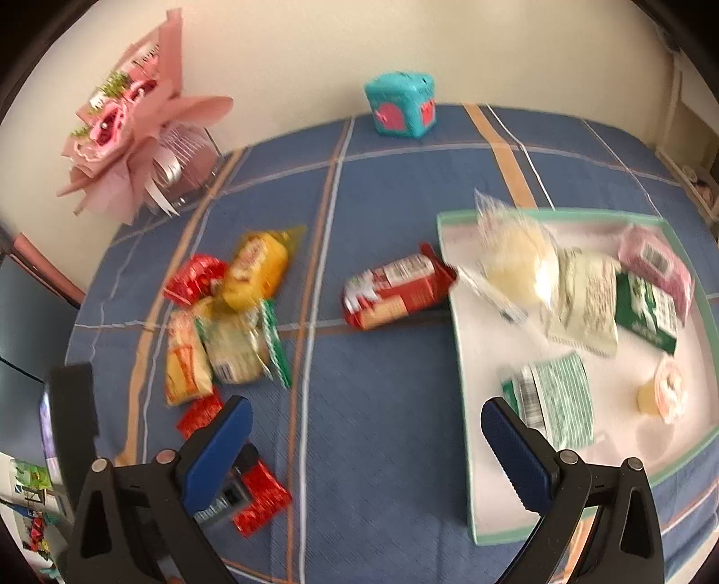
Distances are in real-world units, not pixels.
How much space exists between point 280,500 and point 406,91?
432 mm

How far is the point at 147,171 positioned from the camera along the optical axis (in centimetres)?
25.7

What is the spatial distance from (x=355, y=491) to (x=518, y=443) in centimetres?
12.8

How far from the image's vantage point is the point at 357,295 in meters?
0.182

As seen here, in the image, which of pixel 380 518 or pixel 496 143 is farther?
pixel 496 143

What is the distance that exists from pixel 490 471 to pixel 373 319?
0.426 ft

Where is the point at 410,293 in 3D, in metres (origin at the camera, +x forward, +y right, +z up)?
(0.179, 0.030, 0.015)

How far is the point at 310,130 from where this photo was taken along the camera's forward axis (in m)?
0.398

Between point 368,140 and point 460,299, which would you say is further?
point 368,140

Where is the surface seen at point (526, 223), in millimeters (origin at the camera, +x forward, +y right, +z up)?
(162, 114, 65)

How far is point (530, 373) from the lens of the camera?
0.469 feet

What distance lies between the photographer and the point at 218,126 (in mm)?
384

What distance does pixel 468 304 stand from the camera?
0.198 metres

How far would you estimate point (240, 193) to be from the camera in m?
0.344

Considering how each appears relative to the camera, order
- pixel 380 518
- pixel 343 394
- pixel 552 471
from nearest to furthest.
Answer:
1. pixel 552 471
2. pixel 380 518
3. pixel 343 394

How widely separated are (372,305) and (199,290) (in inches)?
6.78

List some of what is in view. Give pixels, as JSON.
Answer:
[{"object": "jelly cup", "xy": [665, 392]}, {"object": "green-rimmed tray", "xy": [454, 288]}]

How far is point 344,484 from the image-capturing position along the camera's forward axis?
6.36 inches
